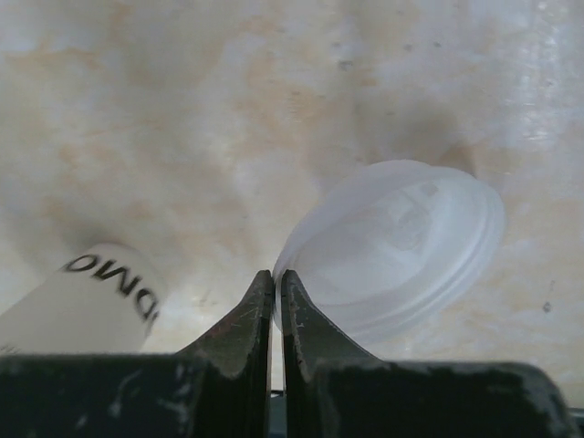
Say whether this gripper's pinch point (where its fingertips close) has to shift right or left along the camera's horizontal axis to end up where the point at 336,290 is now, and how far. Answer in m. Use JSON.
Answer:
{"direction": "right", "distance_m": 0.024}

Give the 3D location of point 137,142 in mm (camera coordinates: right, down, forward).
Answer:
(-79, -39, 200)

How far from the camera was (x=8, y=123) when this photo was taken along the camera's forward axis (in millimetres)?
214

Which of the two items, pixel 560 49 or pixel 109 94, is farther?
pixel 109 94

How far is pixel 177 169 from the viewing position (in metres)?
0.204

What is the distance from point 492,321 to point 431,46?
0.479 feet

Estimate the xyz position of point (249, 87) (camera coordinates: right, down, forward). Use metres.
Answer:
(-0.018, -0.056, 0.169)

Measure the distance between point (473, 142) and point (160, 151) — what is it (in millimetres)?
146

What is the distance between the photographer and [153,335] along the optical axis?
29.8cm

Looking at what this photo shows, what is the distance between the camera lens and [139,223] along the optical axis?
0.762ft

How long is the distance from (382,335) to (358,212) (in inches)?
2.46

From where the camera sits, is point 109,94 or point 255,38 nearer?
point 255,38

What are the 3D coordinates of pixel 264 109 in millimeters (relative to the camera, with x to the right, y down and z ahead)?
(-12, -48, 173)

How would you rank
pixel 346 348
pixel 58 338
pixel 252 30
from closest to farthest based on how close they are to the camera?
pixel 346 348 < pixel 252 30 < pixel 58 338

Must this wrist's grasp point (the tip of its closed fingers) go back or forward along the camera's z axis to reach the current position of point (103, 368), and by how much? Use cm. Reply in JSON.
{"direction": "back", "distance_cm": 11.6}

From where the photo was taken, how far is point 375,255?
0.561 feet

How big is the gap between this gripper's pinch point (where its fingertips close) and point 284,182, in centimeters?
5.9

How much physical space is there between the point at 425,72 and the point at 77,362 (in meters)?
0.151

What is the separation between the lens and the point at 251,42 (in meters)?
0.159

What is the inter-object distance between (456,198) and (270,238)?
96mm

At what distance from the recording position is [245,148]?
18.7 cm

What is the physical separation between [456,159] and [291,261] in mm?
82

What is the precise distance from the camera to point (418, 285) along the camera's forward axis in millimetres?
180

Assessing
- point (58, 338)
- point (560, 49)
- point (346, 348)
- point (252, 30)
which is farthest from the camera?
point (58, 338)

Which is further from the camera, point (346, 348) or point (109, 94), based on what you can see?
point (109, 94)

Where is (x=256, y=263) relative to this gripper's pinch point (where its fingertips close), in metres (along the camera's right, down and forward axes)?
(-0.015, 0.004, 0.079)

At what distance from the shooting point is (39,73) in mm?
191
